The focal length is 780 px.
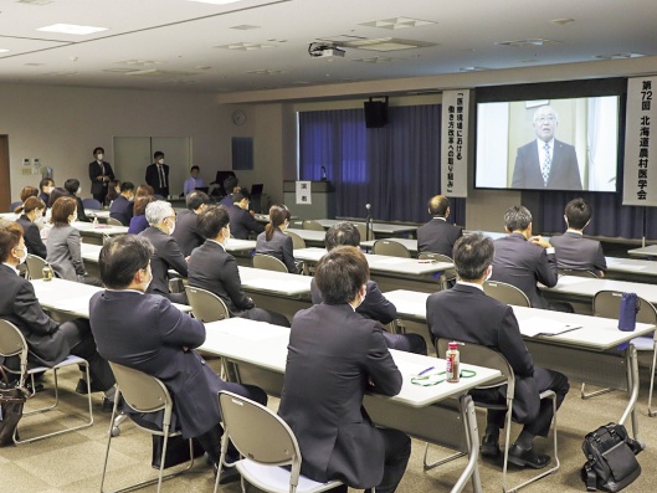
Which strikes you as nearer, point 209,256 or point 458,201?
point 209,256

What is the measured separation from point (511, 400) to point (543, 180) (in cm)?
909

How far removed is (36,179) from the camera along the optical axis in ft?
47.3

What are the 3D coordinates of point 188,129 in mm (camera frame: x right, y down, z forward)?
(-2968, -2469, 16446)

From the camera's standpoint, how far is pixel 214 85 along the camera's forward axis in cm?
1445

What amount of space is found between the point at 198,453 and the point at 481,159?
32.0 feet

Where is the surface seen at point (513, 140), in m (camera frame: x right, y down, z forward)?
(2.92, -1.67, 12.45)

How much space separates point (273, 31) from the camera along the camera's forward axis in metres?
7.87

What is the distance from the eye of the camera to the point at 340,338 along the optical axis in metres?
2.84

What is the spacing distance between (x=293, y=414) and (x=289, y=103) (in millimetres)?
14339

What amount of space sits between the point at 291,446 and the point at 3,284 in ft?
7.62

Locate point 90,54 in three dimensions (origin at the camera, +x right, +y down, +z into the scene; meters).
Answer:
(-2.96, -2.39, 9.61)

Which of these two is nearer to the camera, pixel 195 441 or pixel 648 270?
pixel 195 441

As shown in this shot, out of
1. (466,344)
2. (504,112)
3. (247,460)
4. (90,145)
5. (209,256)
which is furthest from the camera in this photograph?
(90,145)

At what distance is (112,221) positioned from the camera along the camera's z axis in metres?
10.3

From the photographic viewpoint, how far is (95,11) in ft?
21.7

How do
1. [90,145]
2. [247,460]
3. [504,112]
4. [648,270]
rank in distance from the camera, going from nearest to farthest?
[247,460] → [648,270] → [504,112] → [90,145]

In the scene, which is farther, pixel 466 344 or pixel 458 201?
pixel 458 201

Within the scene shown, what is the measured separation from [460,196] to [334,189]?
121 inches

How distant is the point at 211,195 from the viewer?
1600 cm

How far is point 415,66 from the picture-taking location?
37.2 ft

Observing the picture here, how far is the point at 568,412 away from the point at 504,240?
48.4 inches

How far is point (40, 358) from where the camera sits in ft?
14.4
